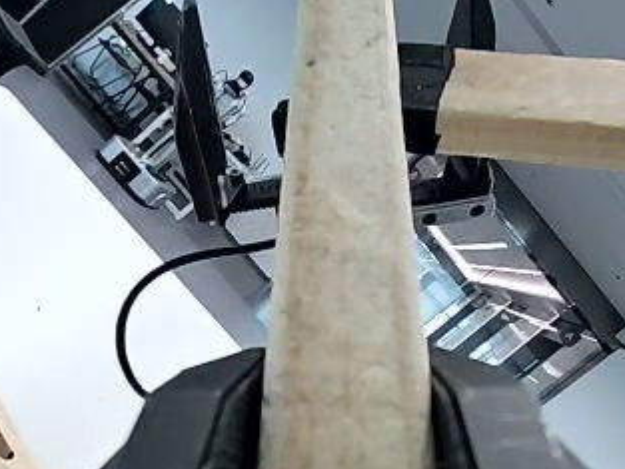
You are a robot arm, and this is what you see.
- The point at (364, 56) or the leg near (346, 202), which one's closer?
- The leg near (346, 202) is closest.
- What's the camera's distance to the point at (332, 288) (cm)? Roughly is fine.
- 9 centimeters.
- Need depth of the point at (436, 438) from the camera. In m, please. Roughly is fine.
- Its depth is about 0.07 meters.
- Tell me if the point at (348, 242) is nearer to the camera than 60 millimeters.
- nope
